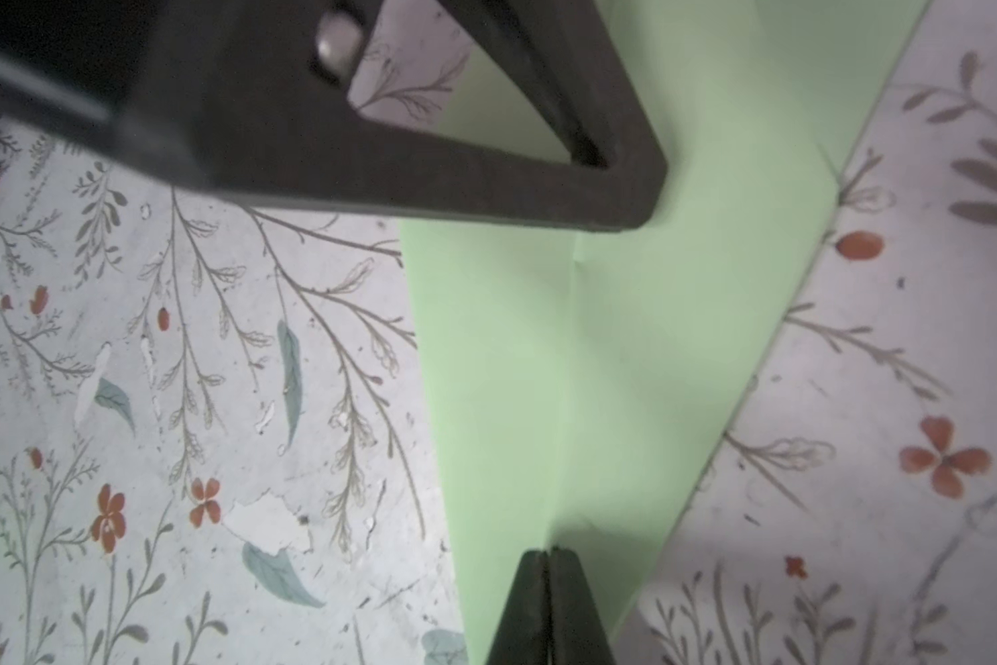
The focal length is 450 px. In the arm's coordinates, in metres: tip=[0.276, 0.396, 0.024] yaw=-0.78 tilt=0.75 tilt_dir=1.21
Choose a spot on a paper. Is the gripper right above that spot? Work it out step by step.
Paper: at (609, 360)
Going straight down, the gripper lands at: (556, 569)
Error right in the image ≈ 0.014 m
Error up in the image ≈ 0.042 m
Image right, in the arm's axes = (cos(yaw), sin(yaw)) = (cos(-0.78), sin(-0.78)) = (0.711, -0.703)
Image up, in the arm's axes = (-sin(yaw), cos(yaw)) = (0.703, 0.711)
Move = error right × image right + error up × image up = 0.014 × (0.711, -0.703) + 0.042 × (0.703, 0.711) = (0.039, 0.020) m
New position = tip + move = (0.276, 0.396) + (0.039, 0.020) = (0.315, 0.416) m
Distance to move = √(0.039² + 0.020²) = 0.044 m
Lined up (within 0.02 m)? 0.044 ≥ 0.02, so no
